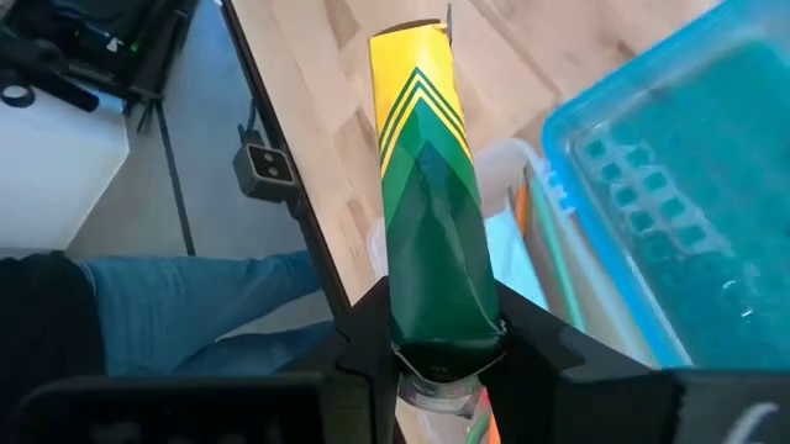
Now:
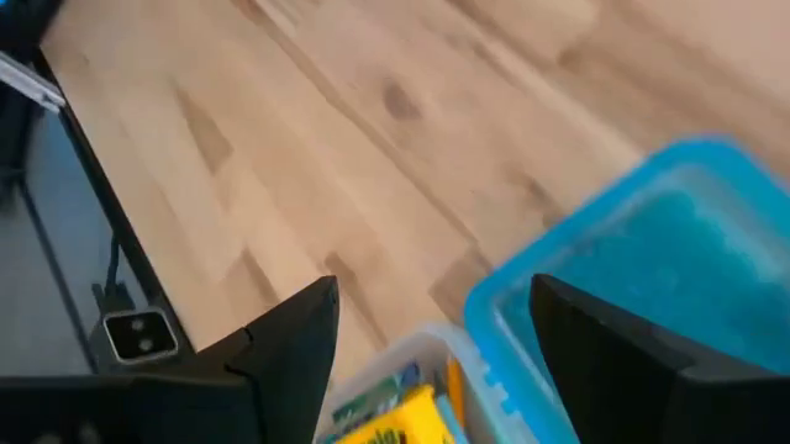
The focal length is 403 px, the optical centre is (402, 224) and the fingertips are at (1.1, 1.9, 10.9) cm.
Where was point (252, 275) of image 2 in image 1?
[363, 130]
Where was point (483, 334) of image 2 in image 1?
[553, 154]
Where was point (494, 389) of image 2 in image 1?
[555, 188]
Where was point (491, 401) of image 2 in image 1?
[552, 198]
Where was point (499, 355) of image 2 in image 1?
[565, 169]
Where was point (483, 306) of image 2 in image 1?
[556, 133]
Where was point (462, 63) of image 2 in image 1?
out of view
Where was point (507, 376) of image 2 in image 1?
[569, 182]
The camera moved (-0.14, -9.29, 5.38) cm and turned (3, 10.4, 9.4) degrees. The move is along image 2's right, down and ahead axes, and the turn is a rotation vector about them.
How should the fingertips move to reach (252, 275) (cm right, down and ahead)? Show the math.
Same point in image 1: (363, 130)
Lens distortion: small
Without the rotation = (363, 130) rotated by (-3, -10.4, -9.4) degrees = (274, 163)
Parallax in y = 163 - 275 = -112 px
Pixels from centre = 163 - 224 = -61 px
Depth = (focal length * move down - pixels from centre * move ahead) / parallax = (403 * (-9.29) - (-61) * 5.38) / (-112) = (-3743.87 - (-328.18)) / (-112) = -3415.69 / (-112) = 30.5 cm
Right of the camera = (x - centre x) * depth / focal length = (252 - 402) * 30.5 / 403 = -11.4 cm
Down from the camera = (y - centre y) * depth / focal length = (275 - 224) * 30.5 / 403 = 3.9 cm
Offset = (right, down, depth) - fingertips = (-11.4, 3.9, 30.5) - (1.1, 1.9, 10.9) = (-12.5, 2.0, 19.6) cm
Is that point where the fingertips would close? no
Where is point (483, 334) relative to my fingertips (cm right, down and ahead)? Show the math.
Same point in image 1: (553, 154)
Lens distortion: small
Without the rotation = (553, 154) rotated by (-3, -10.4, -9.4) degrees = (463, 162)
Parallax in y = 162 - 334 = -172 px
Pixels from centre = 162 - 224 = -62 px
Depth = (focal length * move down - pixels from centre * move ahead) / parallax = (403 * (-9.29) - (-62) * 5.38) / (-172) = (-3743.87 - (-333.56)) / (-172) = -3410.31 / (-172) = 19.8 cm
Right of the camera = (x - centre x) * depth / focal length = (483 - 402) * 19.8 / 403 = 4.0 cm
Down from the camera = (y - centre y) * depth / focal length = (334 - 224) * 19.8 / 403 = 5.4 cm
Offset = (right, down, depth) - fingertips = (4.0, 5.4, 19.8) - (1.1, 1.9, 10.9) = (2.9, 3.5, 8.9) cm
Is that point where the fingertips would close? no
